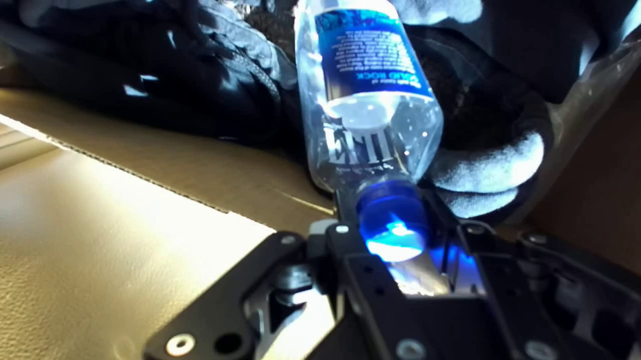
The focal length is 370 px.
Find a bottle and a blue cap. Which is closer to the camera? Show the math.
Bottle: at (372, 115), depth ≈ 16.6 cm
Blue cap: at (392, 218), depth ≈ 14.1 cm
Depths: 14.1 < 16.6
Closer: blue cap
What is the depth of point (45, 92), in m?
0.222
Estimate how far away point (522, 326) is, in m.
0.075
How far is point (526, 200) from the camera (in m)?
0.307
